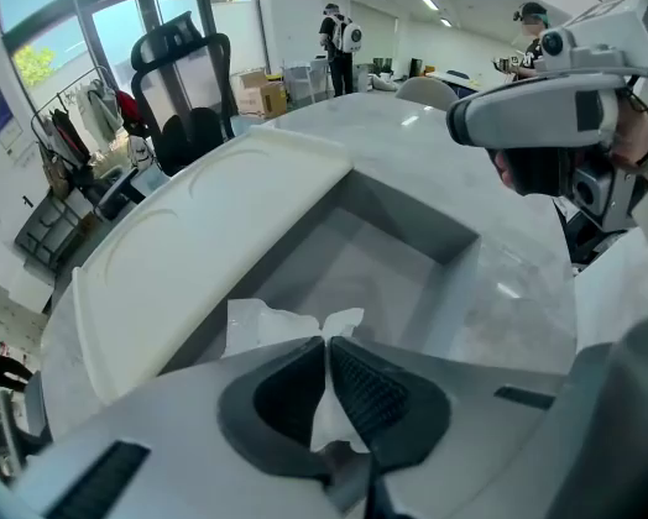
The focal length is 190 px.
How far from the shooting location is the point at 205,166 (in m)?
0.157

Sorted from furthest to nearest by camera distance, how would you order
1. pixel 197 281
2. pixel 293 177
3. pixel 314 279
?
1. pixel 314 279
2. pixel 293 177
3. pixel 197 281

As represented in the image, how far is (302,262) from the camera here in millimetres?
174

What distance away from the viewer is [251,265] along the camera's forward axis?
0.106 m

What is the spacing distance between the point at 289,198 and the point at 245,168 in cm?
6.4

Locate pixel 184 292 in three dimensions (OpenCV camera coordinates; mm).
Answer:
(-80, 20, 93)

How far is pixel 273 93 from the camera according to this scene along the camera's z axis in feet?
6.855

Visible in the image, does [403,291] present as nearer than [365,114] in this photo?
Yes

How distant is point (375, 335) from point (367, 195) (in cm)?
12.3

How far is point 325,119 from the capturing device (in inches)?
14.97

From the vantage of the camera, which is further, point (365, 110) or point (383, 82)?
point (383, 82)

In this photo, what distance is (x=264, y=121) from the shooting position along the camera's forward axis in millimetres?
2210

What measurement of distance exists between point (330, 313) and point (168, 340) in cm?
11.3

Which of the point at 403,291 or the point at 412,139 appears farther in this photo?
the point at 412,139

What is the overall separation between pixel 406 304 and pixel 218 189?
185 mm

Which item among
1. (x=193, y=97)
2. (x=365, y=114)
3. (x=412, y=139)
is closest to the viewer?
(x=412, y=139)

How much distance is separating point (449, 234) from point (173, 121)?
1.038 meters

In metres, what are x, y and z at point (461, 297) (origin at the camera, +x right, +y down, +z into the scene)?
(0.093, 0.027, 0.110)

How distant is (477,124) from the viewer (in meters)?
0.061

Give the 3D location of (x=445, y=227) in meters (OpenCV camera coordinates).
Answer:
(0.101, -0.025, 0.137)

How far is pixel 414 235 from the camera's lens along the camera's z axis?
0.538 ft

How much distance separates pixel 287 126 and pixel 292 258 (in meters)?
0.364

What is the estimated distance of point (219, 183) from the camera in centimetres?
14.1
